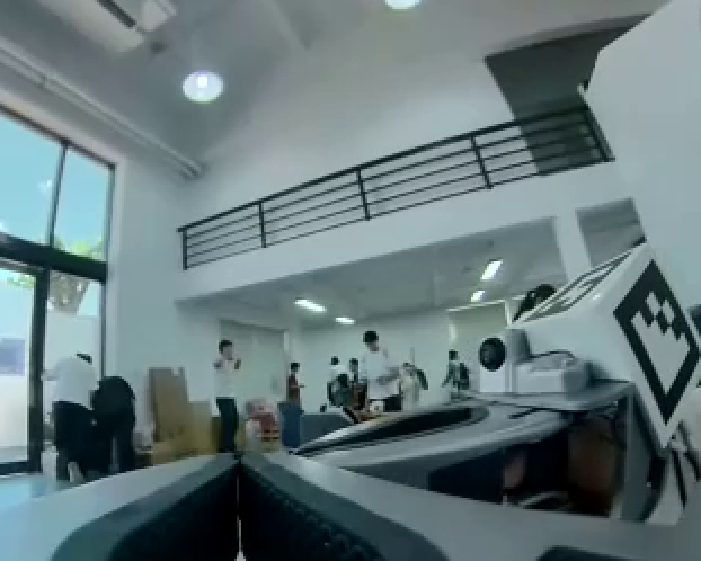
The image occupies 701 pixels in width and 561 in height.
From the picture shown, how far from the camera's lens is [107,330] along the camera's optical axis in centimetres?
350.3

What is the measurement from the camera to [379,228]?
14.368 ft

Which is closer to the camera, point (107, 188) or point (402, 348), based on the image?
point (107, 188)

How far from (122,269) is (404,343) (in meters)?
5.953

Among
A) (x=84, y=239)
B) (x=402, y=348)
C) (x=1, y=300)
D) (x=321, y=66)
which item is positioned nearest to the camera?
(x=1, y=300)

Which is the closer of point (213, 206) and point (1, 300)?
point (1, 300)

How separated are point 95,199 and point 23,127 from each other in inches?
56.10

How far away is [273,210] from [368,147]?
1.593m

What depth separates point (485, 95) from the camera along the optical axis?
14.785 ft

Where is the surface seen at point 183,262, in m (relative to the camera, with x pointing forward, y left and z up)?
(5.020, 2.642, 0.303)

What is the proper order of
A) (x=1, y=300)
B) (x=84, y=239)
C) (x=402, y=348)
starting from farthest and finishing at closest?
(x=402, y=348)
(x=84, y=239)
(x=1, y=300)

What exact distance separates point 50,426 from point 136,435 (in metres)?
1.012

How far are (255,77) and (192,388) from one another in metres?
5.328

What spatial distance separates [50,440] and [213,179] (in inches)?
179.59

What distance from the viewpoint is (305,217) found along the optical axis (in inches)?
186.84

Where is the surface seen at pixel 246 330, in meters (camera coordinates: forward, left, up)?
(6.512, 2.005, -1.002)

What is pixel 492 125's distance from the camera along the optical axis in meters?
4.415

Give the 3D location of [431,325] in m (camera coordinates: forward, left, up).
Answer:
(7.748, -1.777, -0.966)

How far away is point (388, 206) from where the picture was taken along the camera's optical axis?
449.4 centimetres

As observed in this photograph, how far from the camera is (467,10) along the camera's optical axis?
467.4 centimetres

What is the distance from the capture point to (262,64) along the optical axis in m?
5.021

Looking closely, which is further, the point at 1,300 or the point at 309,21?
the point at 309,21

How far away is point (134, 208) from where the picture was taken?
4154 mm
